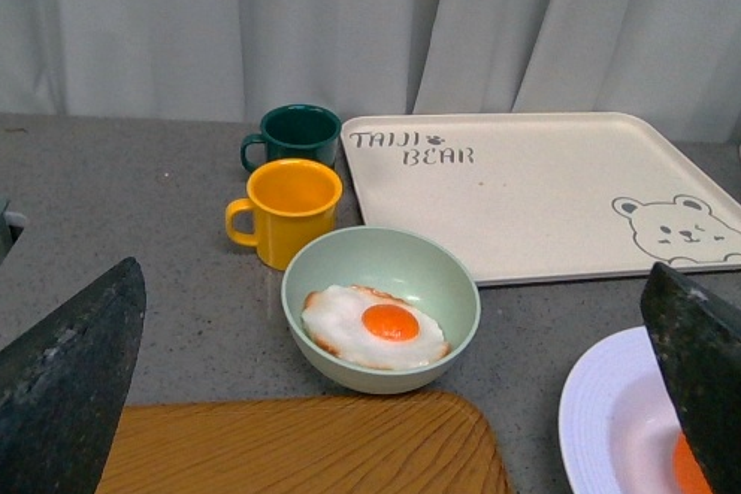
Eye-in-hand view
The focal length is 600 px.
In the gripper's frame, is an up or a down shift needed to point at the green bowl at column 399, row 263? Go down.
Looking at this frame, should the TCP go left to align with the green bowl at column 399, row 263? no
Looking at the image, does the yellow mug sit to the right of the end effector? no
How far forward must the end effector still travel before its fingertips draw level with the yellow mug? Around 353 mm to go.
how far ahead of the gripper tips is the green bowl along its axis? Looks like 282 mm.
